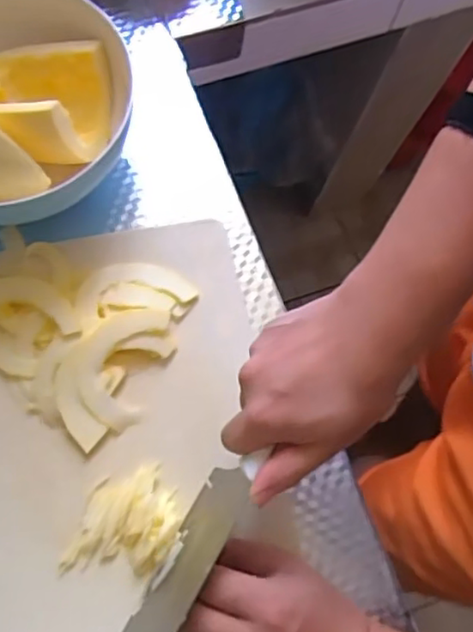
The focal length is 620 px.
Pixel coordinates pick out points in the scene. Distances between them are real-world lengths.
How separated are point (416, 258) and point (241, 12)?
0.36m

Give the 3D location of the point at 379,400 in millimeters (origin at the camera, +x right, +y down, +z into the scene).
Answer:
(79, 47, 363)

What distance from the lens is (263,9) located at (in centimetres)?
58.8

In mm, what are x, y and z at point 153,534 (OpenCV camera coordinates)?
(-60, 153, 436)

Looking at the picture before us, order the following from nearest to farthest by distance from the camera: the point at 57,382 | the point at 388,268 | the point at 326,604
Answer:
the point at 388,268, the point at 326,604, the point at 57,382

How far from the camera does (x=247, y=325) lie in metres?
0.50

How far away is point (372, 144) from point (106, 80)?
2.359 feet

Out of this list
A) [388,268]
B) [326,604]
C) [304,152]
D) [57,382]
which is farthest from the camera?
[304,152]

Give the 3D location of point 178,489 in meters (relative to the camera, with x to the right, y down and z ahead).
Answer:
(-0.045, 0.129, 0.462)

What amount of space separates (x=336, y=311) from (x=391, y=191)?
0.98 meters

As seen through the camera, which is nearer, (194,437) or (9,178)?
(9,178)

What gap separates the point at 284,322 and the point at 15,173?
0.21 m

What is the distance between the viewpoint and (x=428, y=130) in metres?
1.17

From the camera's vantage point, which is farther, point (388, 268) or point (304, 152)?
point (304, 152)

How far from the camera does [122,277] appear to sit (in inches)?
19.19

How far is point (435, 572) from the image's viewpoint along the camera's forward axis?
1.970ft

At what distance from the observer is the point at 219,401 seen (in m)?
0.49

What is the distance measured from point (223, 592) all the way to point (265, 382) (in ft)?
0.42

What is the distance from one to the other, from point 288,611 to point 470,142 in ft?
0.94

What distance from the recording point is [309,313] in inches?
15.59

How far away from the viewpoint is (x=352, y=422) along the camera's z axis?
14.33 inches

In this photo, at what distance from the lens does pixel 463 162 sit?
0.34 m

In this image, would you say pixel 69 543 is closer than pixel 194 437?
Yes
